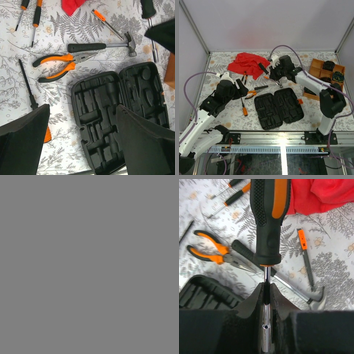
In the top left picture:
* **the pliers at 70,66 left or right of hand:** Left.
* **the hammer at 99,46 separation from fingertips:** 26.2 cm.
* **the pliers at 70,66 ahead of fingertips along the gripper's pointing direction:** 17.1 cm.
